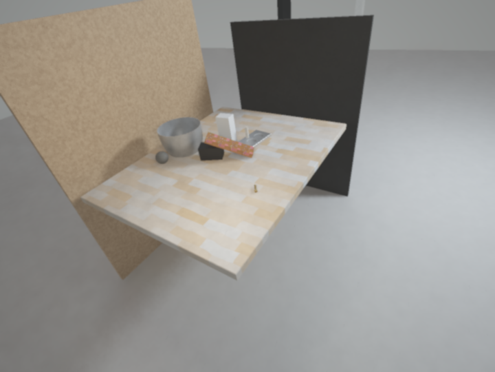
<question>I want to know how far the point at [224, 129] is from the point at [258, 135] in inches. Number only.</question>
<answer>6.9</answer>
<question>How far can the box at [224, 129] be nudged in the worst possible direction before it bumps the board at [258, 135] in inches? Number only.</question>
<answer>0.7</answer>
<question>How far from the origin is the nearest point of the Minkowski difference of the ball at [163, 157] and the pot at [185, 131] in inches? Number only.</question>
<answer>0.6</answer>
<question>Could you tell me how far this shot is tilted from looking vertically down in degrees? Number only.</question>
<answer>53</answer>
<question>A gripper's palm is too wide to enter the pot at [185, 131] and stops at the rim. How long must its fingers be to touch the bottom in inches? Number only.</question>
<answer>4.3</answer>
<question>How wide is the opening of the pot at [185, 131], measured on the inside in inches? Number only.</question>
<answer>7.7</answer>
